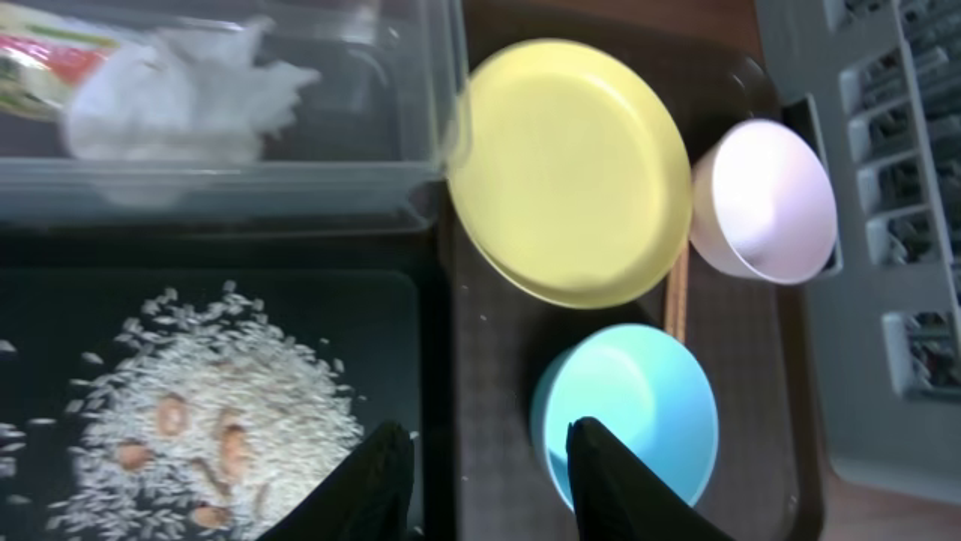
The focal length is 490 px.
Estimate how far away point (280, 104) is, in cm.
26.5
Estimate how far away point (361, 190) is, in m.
0.233
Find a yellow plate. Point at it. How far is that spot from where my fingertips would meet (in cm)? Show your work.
Where the fingertips would meet: at (479, 444), depth ≈ 9.5 cm
Yellow plate: at (572, 175), depth ≈ 34.5 cm
Ahead = object depth − fingertip depth = 34.5 − 9.5 = 25.0 cm
Right of the fingertips ≈ 6.3 cm
Down from the fingertips ≈ -10.2 cm
Total distance = √(ahead² + right² + down²) = √(25.0² + 6.3² + (-10.2)²) = 27.7 cm
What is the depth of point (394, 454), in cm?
7.9
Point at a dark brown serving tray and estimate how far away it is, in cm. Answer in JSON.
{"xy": [709, 81], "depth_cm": 40.5}
